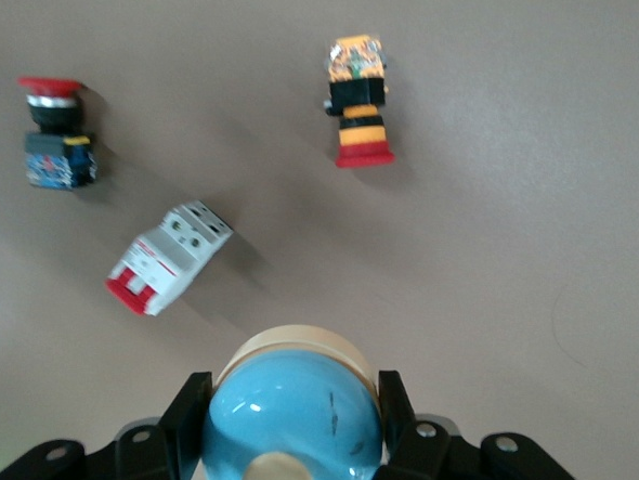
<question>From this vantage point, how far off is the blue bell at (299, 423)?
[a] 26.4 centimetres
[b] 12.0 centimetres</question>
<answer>[b] 12.0 centimetres</answer>
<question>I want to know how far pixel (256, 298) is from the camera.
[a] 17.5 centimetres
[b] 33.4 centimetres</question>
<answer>[b] 33.4 centimetres</answer>
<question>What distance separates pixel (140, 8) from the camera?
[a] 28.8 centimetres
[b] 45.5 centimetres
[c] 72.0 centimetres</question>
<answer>[a] 28.8 centimetres</answer>
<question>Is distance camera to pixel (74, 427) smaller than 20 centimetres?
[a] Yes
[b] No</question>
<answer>[b] No</answer>
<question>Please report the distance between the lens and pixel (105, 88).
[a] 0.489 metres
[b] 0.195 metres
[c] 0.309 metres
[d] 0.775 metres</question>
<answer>[c] 0.309 metres</answer>
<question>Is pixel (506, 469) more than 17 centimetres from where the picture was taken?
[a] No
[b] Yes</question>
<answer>[a] No</answer>
